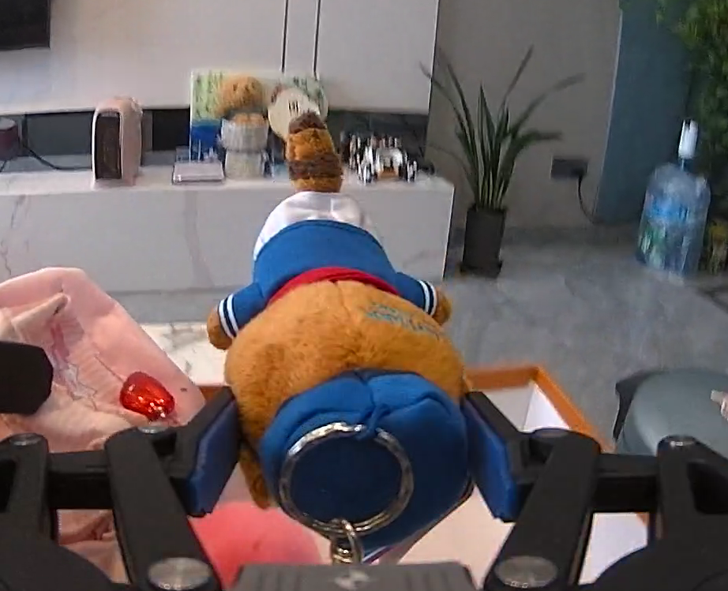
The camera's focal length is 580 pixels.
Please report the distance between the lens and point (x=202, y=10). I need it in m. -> around 1.555 meters
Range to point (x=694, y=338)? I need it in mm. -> around 1597 millimeters
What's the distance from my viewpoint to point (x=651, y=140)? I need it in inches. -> around 84.8 inches
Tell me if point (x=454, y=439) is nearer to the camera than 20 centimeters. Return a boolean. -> true
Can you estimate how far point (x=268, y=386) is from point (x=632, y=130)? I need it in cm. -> around 235.9 centimeters
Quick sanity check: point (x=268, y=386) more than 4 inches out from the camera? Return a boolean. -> true
